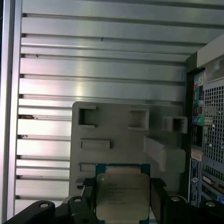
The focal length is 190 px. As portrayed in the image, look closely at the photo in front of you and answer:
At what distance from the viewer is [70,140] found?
1.178 feet

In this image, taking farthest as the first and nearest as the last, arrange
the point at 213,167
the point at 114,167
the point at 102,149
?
the point at 102,149
the point at 213,167
the point at 114,167

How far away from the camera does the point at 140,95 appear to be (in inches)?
14.37

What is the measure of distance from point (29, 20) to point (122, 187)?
362 millimetres

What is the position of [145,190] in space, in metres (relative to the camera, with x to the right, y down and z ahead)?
(0.026, 0.061, 0.141)

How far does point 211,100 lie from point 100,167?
0.230m

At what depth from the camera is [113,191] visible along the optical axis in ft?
0.461

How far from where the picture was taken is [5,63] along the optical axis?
0.355 metres

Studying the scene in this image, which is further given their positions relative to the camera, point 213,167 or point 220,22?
point 220,22

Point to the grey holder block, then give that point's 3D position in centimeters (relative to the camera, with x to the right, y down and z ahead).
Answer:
[116,135], at (0.9, 4.5, 35.6)

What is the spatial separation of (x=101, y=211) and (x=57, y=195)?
10.07 inches

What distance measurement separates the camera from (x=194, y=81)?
1.141 feet

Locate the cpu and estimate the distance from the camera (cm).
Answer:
(123, 194), 14.1 cm

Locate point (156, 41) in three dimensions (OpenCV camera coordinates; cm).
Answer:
(8.7, -14.0, 36.6)

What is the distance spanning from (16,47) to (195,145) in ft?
1.269

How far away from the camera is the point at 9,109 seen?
358 mm

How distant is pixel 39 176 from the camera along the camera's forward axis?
35.9 centimetres

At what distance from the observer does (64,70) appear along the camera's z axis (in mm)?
360
